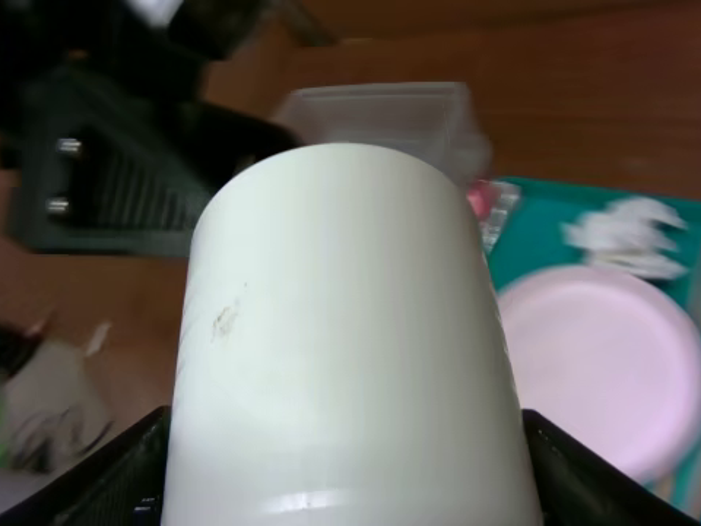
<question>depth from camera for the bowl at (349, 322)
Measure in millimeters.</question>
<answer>The camera sees the bowl at (349, 322) at a depth of 74 mm.</answer>
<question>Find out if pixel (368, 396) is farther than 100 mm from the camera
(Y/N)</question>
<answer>N.</answer>
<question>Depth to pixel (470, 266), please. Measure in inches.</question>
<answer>From the viewpoint of this photo, pixel (470, 266) is 4 in away.</answer>
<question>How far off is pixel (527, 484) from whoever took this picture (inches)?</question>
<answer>The camera sees pixel (527, 484) at a depth of 3 in.</answer>
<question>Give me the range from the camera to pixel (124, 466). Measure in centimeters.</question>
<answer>The distance from the camera to pixel (124, 466) is 7 cm.</answer>
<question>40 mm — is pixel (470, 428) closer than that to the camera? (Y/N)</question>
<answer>N.</answer>
